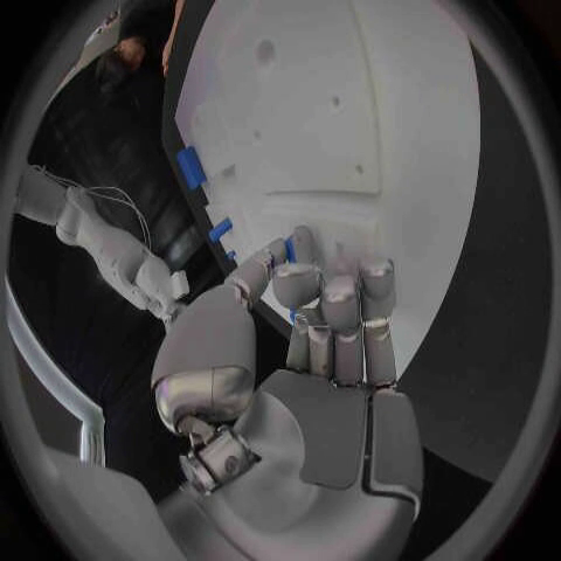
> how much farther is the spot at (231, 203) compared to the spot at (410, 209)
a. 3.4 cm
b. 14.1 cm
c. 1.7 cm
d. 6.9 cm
b.
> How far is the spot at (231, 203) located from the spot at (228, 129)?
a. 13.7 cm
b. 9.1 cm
b.
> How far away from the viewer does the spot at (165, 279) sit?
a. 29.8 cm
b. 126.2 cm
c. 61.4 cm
a.
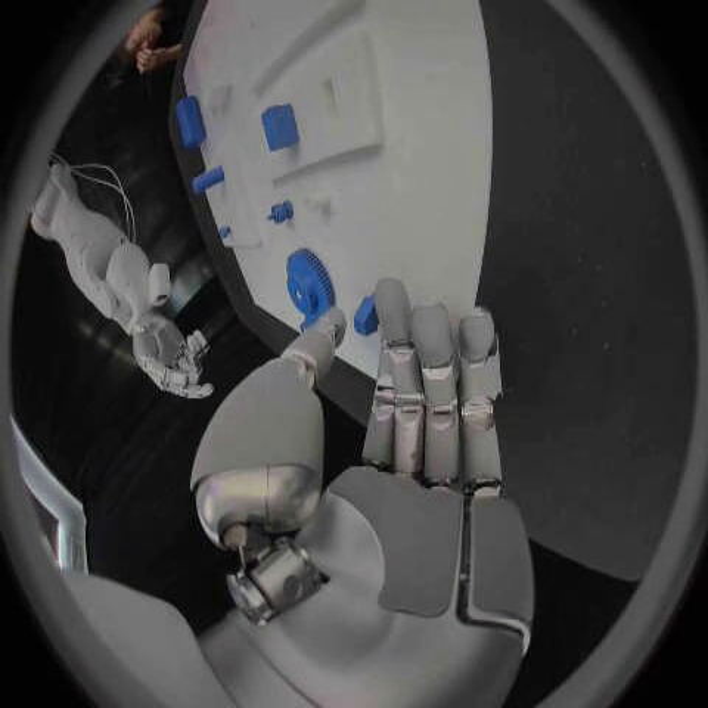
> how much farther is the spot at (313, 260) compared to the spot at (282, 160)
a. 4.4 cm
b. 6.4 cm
a.
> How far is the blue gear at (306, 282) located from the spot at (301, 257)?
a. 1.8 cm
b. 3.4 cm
a.
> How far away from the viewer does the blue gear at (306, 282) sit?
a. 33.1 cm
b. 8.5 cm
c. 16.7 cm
c.
